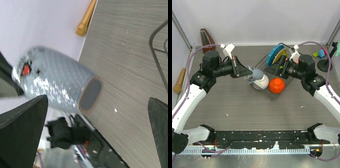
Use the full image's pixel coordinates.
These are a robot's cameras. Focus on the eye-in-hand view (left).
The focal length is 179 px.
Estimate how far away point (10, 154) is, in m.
0.089
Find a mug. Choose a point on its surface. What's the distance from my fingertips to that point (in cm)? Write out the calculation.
Where the fingertips would meet: pixel (96, 100), depth ~ 14.9 cm
Mug: pixel (56, 83), depth ~ 18.0 cm
Forward = object depth - fingertip depth = 18.0 - 14.9 = 3.1 cm
Right of the fingertips ~ -4.1 cm
Down from the fingertips ~ -1.3 cm
Total distance = sqrt(forward**2 + right**2 + down**2) = sqrt(3.1**2 + (-4.1)**2 + (-1.3)**2) = 5.3 cm
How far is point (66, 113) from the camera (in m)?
0.777
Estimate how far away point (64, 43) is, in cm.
80.6
